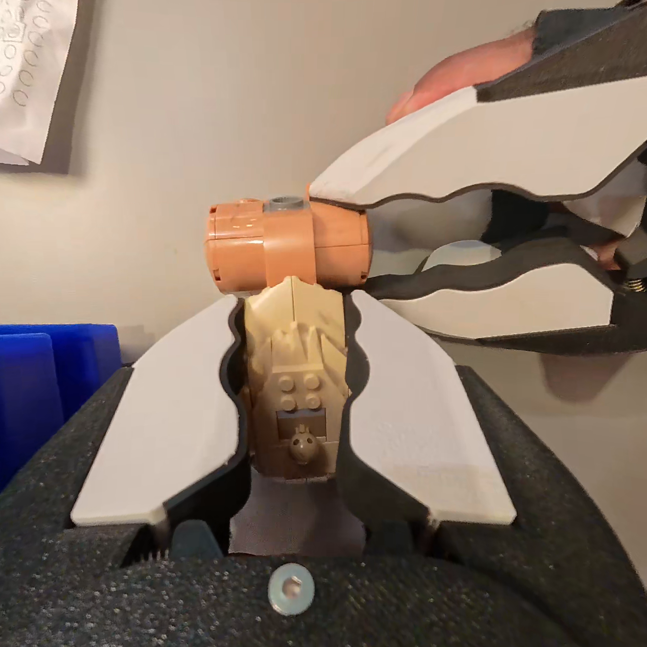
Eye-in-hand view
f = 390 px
- From the camera's viewpoint, is the spot at pixel (621,225) closer in than the grey worktop at pixel (233,66)? Answer yes or no.
= yes
- Estimate the distance from the camera to the spot at pixel (274,630). In cm, please. Just the number.
= 4.5
- please estimate depth for the spot at pixel (89,376)
In cm, please. Just the number.
= 14.5
- Check which of the spot at pixel (612,161) and the spot at pixel (263,18) is farther from the camera.
= spot at pixel (263,18)
